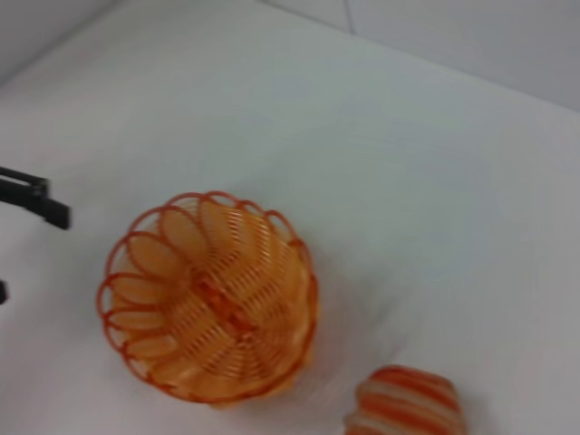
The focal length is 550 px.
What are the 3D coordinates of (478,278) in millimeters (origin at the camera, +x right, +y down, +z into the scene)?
(118, 38, 354)

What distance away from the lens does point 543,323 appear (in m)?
0.324

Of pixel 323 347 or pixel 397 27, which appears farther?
pixel 397 27

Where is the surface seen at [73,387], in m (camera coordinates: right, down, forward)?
(-0.159, 0.121, 0.398)

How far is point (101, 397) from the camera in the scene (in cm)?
38.6

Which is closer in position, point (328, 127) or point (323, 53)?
point (328, 127)

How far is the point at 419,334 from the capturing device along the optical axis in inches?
13.49

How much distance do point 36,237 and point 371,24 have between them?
0.375 metres

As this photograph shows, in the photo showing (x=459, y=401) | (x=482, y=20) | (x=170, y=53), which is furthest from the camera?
(x=170, y=53)

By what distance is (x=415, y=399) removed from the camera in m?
0.285

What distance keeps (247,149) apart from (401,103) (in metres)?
0.143

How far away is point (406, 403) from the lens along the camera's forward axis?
0.931 ft

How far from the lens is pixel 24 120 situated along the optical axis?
66.3 cm

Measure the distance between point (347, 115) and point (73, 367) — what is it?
304 millimetres

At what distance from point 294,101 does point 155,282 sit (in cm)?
22.5

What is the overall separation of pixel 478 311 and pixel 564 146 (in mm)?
148

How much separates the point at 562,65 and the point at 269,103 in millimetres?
259

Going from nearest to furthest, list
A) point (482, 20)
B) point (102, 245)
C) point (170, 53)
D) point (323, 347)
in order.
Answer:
point (323, 347)
point (482, 20)
point (102, 245)
point (170, 53)

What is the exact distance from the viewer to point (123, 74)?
2.171 feet

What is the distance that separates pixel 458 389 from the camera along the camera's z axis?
1.035 feet

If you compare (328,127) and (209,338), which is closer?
(209,338)

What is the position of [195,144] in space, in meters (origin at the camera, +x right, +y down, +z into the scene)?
(-0.098, -0.072, 0.534)

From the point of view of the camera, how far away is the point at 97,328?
16.74 inches
